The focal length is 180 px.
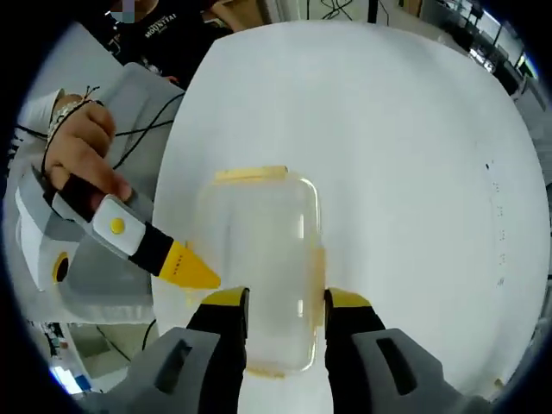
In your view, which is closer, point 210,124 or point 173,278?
point 173,278

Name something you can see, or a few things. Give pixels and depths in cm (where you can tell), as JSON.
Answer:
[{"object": "container", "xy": [259, 276], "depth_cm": 19.7}, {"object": "latch", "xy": [250, 173]}]

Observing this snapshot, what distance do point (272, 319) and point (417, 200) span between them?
22.7 cm

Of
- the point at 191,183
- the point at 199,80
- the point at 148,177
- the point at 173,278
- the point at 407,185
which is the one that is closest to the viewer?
the point at 173,278

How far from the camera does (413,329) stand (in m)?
0.149

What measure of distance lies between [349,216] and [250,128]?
180 millimetres

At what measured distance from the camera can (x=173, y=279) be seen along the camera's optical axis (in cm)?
9.0

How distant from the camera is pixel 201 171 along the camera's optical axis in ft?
0.800

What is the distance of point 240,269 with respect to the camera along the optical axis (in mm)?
202

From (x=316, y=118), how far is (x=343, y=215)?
13.7cm

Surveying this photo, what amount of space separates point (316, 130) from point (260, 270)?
18.8cm

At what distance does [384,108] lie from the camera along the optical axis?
0.213 m

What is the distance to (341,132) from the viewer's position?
217 millimetres

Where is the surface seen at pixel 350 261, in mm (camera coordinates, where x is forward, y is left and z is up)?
(185, -73, -57)

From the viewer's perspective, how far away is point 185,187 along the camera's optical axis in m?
0.244

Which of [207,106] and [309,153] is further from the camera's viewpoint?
[207,106]

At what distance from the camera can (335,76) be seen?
0.787ft

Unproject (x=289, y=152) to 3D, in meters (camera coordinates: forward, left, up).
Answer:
(0.223, -0.008, 0.073)
